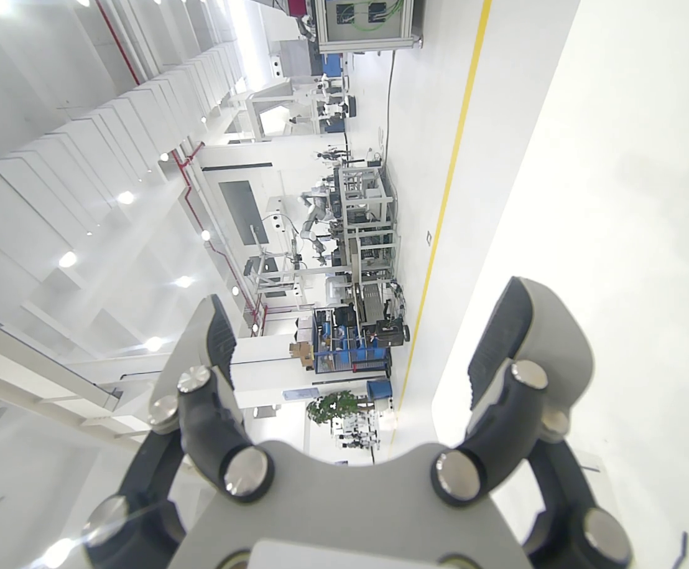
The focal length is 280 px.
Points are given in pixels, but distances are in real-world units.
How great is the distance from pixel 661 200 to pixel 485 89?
1.857 metres

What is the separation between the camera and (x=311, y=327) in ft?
19.428

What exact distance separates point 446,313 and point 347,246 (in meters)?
2.280

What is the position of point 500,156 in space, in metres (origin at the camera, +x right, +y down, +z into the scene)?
(0.871, -0.711, 1.476)

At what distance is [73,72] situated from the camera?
12.400 ft

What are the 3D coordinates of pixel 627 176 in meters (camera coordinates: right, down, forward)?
(0.217, -0.083, 0.201)

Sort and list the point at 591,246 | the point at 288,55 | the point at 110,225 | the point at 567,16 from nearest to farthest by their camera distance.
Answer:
the point at 591,246 → the point at 567,16 → the point at 110,225 → the point at 288,55

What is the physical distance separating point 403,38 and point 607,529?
3.256 m

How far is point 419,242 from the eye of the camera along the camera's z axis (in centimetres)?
321.5

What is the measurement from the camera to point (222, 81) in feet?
17.656

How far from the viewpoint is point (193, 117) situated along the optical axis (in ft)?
15.706

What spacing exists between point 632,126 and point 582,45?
0.312 ft

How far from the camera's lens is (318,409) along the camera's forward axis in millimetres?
6382

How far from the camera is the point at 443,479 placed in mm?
55

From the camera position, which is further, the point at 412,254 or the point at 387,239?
the point at 387,239

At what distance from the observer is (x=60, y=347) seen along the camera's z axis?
424.6cm

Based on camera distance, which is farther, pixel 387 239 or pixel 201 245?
pixel 201 245

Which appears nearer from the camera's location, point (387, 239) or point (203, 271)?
point (387, 239)

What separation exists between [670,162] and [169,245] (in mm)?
6386

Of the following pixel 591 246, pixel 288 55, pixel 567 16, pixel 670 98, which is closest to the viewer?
pixel 670 98

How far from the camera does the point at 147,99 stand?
403.2 centimetres

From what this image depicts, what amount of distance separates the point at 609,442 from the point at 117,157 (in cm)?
510.5

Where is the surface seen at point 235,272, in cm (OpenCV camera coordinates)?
(-266.1, -31.4, 693.7)
